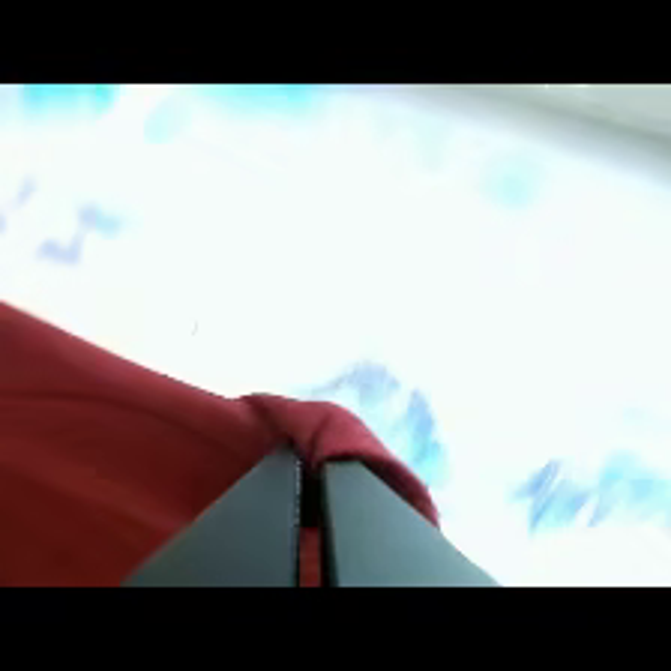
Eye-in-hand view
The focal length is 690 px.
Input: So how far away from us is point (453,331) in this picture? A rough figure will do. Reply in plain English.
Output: The camera's distance to point (453,331) comes out to 82 cm.
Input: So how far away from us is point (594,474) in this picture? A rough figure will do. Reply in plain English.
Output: The camera's distance to point (594,474) comes out to 74 cm.
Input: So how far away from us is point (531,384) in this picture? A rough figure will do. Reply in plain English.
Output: The camera's distance to point (531,384) comes out to 80 cm.
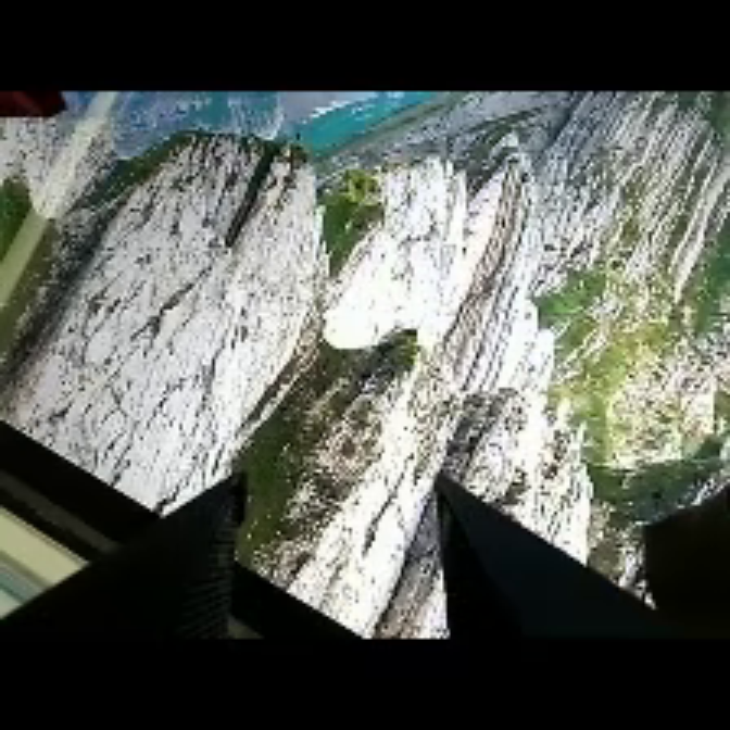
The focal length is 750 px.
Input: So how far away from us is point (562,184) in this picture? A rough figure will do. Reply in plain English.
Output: The camera's distance to point (562,184) comes out to 57 cm.
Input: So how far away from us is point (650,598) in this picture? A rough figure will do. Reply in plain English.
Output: The camera's distance to point (650,598) comes out to 48 cm.
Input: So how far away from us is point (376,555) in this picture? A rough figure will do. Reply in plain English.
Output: The camera's distance to point (376,555) comes out to 55 cm.
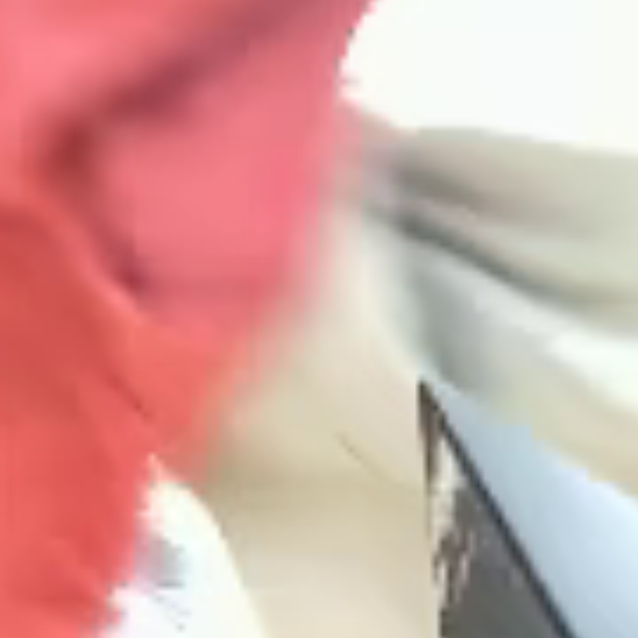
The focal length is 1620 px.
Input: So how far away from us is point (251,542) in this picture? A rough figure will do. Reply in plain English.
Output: The camera's distance to point (251,542) comes out to 34 cm.
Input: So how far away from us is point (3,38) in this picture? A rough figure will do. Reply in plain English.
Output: The camera's distance to point (3,38) comes out to 28 cm.
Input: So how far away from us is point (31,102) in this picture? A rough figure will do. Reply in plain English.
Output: The camera's distance to point (31,102) comes out to 28 cm.
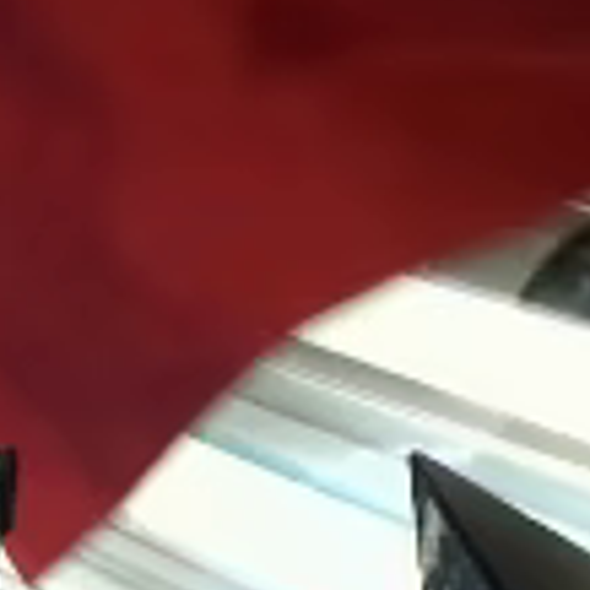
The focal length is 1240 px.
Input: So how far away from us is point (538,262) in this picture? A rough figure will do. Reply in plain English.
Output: The camera's distance to point (538,262) comes out to 17 cm.
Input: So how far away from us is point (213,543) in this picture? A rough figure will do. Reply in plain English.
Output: The camera's distance to point (213,543) comes out to 26 cm.
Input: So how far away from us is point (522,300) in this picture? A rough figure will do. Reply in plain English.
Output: The camera's distance to point (522,300) comes out to 18 cm.
